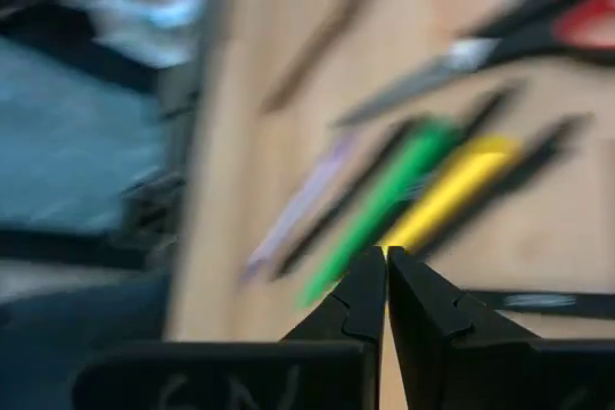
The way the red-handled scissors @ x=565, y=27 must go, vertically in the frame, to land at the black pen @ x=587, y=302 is down.
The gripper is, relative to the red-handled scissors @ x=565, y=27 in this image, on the left.
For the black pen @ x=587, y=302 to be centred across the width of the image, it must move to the left.
